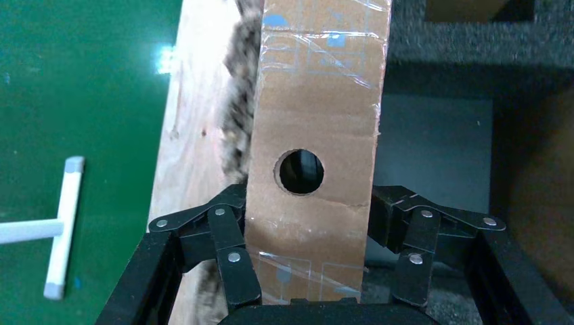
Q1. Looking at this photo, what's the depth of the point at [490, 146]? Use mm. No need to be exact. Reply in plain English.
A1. Looking through the camera, the point at [490, 146] is about 376 millimetres away.

